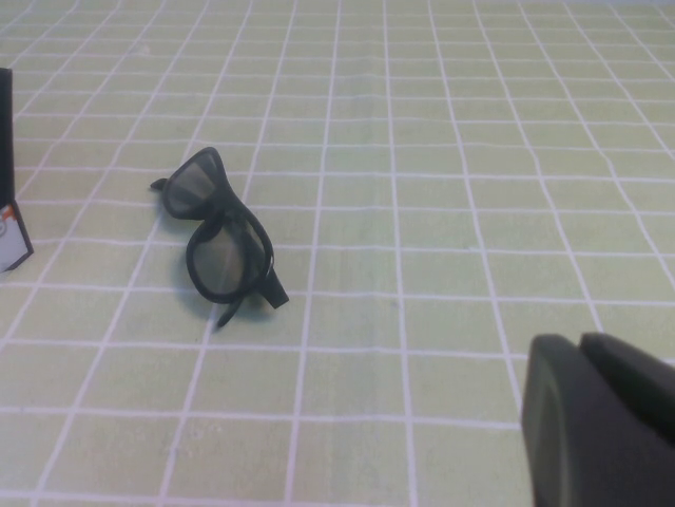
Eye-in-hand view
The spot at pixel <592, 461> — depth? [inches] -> 2.7in
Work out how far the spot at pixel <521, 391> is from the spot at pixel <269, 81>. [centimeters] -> 36.0cm
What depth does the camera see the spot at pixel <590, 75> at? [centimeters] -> 54.4cm
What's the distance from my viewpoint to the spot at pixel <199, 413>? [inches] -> 10.8in
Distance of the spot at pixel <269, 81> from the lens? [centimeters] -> 54.1cm
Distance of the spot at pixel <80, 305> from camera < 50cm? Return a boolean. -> true
